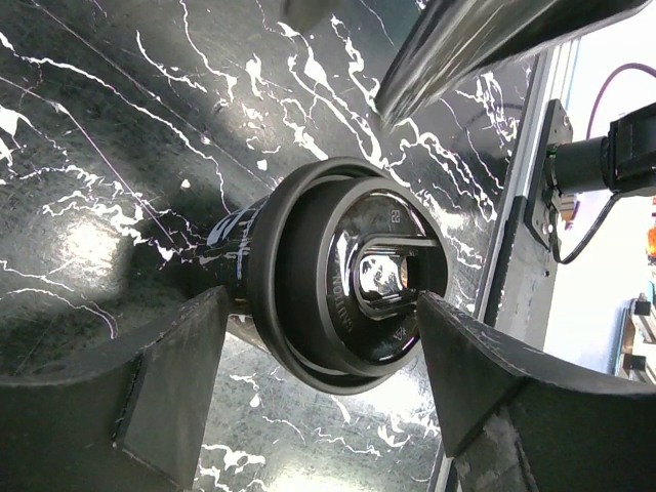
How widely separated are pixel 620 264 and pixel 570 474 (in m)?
0.82

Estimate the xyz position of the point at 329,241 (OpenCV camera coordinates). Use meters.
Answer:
(0.000, -0.002, 0.116)

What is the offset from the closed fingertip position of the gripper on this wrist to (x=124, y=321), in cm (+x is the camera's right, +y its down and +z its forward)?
(-9.3, 1.4, 3.5)

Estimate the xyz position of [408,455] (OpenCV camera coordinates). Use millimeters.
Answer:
(62, 163, 314)

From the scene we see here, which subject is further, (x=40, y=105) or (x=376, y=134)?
(x=376, y=134)

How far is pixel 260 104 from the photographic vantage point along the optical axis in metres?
0.24

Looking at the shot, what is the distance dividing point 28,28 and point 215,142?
89mm

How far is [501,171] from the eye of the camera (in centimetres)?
43.5

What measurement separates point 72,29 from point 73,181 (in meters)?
0.07

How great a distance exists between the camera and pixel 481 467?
0.09 m

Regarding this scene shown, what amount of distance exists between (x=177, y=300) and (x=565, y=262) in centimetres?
46.9

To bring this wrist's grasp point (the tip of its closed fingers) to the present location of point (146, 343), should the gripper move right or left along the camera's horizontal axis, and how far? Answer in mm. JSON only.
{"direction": "left", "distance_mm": 39}

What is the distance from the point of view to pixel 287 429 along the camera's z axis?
0.789 ft

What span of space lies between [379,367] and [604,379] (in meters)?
0.07

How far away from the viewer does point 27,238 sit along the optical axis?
0.16 metres

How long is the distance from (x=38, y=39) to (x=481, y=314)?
39.0 cm

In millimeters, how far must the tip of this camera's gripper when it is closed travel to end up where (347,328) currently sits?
28

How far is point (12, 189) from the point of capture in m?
0.16

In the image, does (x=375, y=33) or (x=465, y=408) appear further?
(x=375, y=33)

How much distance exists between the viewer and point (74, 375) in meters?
0.07

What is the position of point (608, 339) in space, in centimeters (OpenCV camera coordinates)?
(46.4, 15.0, 65.8)

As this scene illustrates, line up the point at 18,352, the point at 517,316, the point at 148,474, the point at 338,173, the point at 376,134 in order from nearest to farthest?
the point at 148,474, the point at 338,173, the point at 18,352, the point at 376,134, the point at 517,316

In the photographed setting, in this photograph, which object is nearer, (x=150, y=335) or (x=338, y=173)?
(x=150, y=335)

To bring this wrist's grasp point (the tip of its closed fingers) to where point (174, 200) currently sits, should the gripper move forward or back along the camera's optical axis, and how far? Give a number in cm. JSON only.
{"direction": "forward", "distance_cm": 5.2}

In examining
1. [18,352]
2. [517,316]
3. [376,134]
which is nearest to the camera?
[18,352]

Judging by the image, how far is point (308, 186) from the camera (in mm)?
125

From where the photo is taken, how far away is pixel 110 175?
0.598 feet
